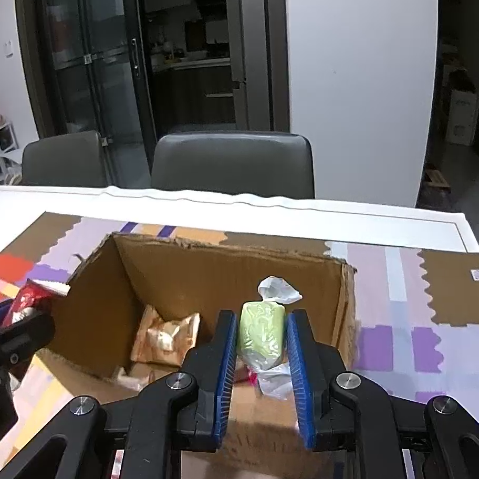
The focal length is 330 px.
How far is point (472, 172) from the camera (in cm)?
238.9
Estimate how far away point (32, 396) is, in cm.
28.7
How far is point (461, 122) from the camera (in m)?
2.736
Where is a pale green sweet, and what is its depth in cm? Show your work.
Position in the image: (261, 321)
Edges: (258, 371), (263, 300)
Apparent size = sqrt((263 - 258)**2 + (371 - 300)**2) = 71 px
Real size ~ 2.8 cm
Depth = focal length * real size / apparent size = 330 * 2.8 / 71 = 13.0 cm
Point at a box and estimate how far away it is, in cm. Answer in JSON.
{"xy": [132, 272], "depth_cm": 32.2}
